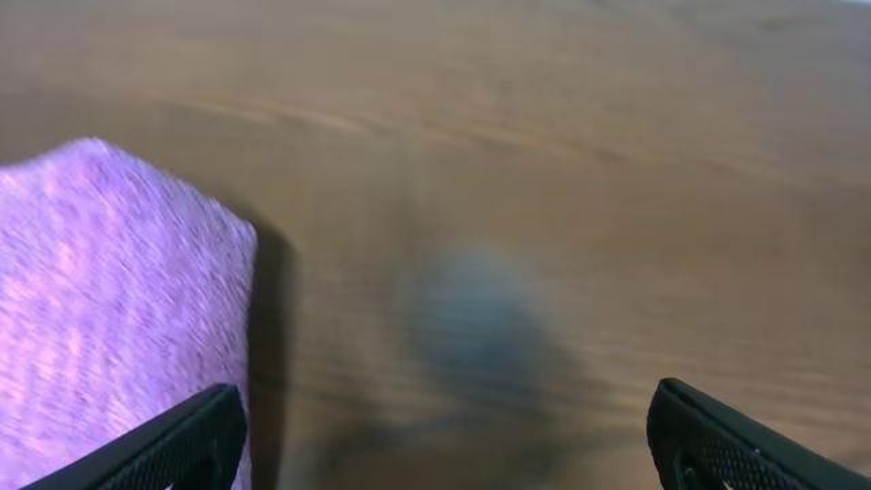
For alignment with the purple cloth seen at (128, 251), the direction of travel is left.
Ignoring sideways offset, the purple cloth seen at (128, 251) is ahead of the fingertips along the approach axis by 2 inches.
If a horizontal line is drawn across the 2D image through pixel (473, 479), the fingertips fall above it.
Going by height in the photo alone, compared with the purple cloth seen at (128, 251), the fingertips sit lower.
